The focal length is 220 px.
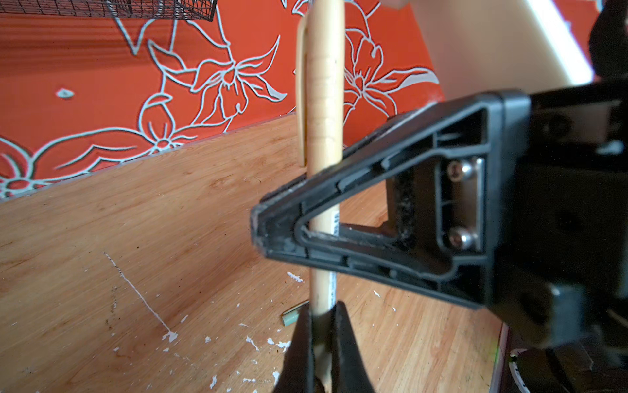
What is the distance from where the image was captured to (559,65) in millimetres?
68

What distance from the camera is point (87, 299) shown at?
29.2 centimetres

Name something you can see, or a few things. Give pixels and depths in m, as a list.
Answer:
- tan cap [319, 85]: 0.070 m

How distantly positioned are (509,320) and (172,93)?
62.6 cm

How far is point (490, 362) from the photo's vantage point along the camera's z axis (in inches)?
12.83

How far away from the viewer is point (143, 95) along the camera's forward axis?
1.508ft

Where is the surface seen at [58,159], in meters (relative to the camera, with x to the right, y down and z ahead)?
(-0.491, -0.051, 0.414)

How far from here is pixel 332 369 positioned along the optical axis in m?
0.08

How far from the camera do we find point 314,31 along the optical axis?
6.7cm

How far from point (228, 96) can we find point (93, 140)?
29.6cm

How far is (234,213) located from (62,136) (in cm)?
33.3

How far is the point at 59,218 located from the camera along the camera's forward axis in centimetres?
36.0

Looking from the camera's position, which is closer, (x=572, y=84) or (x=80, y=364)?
(x=572, y=84)

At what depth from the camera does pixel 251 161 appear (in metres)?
0.55

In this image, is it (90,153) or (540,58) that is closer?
(540,58)

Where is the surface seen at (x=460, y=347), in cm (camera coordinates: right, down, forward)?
(21.3, 22.5, 33.3)

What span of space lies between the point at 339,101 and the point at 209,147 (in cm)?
56.4
